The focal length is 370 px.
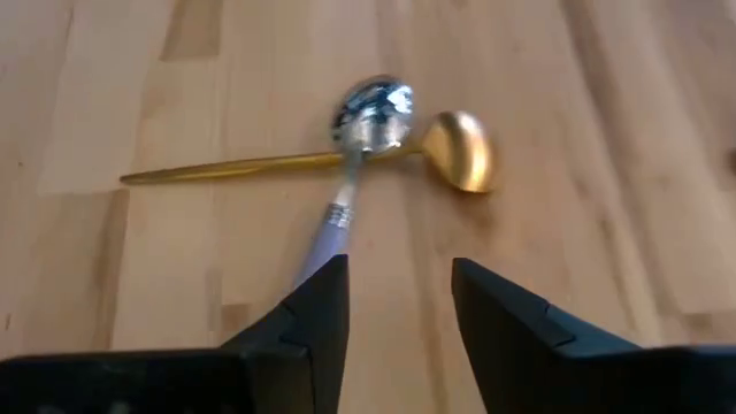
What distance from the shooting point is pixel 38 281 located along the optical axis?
0.514 feet

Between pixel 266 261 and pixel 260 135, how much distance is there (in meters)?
0.061

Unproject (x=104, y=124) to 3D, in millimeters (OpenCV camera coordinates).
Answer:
(-133, -40, 180)

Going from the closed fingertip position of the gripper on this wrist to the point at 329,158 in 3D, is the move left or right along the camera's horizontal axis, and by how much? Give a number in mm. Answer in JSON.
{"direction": "left", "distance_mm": 31}

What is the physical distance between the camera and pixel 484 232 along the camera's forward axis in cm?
16.0

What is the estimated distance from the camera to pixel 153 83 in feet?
0.615

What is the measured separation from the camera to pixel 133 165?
17.3 cm

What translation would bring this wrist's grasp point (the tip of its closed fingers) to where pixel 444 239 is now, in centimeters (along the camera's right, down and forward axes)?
(1.9, -0.4, 5.0)

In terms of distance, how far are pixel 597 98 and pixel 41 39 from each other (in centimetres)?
29.0

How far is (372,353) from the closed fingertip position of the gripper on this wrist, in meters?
0.054

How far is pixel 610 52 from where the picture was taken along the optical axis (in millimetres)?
188

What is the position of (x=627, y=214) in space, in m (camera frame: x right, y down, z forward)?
(0.110, 0.003, 0.161)

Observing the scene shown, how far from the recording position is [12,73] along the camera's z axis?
191mm

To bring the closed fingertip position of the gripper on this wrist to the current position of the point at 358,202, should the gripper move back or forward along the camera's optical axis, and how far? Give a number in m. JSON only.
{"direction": "forward", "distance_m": 0.056}

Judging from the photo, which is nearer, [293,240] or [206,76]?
[293,240]

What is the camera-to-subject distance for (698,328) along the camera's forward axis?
14.5 cm

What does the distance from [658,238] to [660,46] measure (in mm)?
104

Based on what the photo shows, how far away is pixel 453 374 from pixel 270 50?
6.92 inches

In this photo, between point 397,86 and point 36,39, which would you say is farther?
point 36,39

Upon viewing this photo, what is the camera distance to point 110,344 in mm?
148

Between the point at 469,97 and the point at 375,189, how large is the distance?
6.6cm

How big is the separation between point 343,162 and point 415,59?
6.8 centimetres

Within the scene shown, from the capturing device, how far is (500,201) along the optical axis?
16.4cm

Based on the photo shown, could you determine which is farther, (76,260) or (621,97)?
(621,97)

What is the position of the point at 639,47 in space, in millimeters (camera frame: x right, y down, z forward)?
(136, -81, 188)
